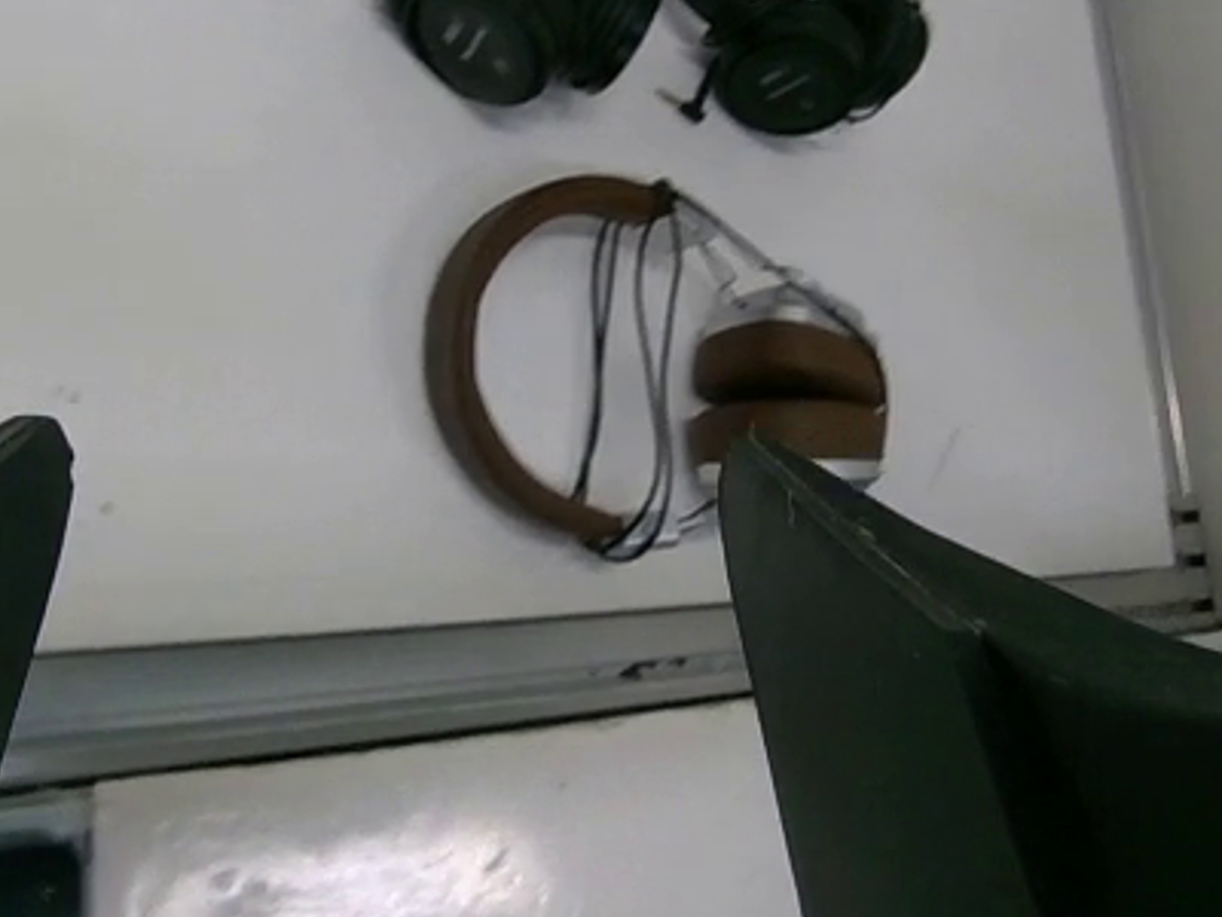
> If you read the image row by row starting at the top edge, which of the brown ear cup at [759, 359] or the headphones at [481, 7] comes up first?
the headphones
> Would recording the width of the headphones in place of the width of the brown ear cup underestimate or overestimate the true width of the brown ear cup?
overestimate
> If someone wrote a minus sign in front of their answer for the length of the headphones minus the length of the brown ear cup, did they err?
yes
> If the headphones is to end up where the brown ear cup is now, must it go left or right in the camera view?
right
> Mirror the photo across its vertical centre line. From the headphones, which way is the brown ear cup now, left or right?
left
